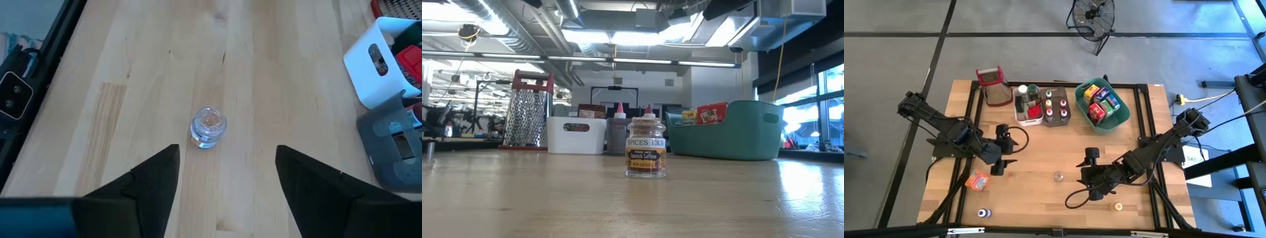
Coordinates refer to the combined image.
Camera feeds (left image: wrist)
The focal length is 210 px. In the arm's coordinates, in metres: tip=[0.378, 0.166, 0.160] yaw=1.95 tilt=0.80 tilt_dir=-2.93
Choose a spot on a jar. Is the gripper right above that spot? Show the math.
Jar: at (209, 127)
Spot straight below the gripper: (194, 189)
Offset right in the picture ≈ 0.009 m
Offset up in the picture ≈ 0.061 m
Picture right, in the arm's axes = (cos(yaw), sin(yaw)) = (cos(1.95), sin(1.95)) = (-0.370, 0.929)
Picture up, in the arm's axes = (-sin(yaw), cos(yaw)) = (-0.929, -0.370)
Move = offset right * picture right + offset up * picture up = 0.009 * (-0.370, 0.929) + 0.061 * (-0.929, -0.370) = (-0.060, -0.014) m
Target = tip + move = (0.378, 0.166) + (-0.060, -0.014) = (0.318, 0.152) m
Length of the move = sqrt((-0.060)^2 + (-0.014)^2) = 0.062 m
Lined up (within 0.02 m)? 0.062 >= 0.02, so no
